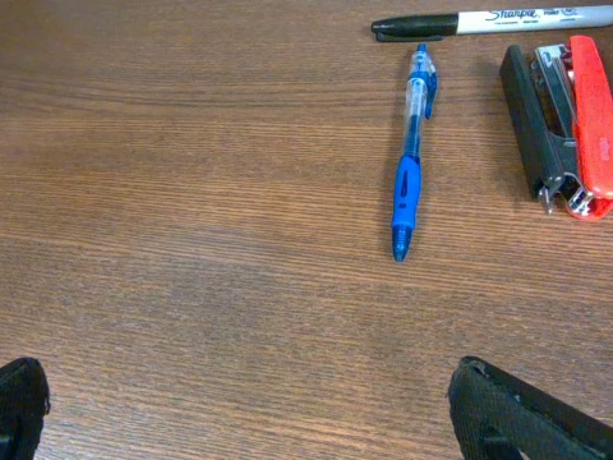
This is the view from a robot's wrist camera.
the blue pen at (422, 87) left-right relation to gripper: Right
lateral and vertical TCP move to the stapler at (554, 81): 15.2 cm to the right, 4.9 cm up
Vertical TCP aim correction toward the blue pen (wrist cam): Up
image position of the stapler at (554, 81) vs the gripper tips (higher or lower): Higher
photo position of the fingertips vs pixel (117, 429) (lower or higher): Higher
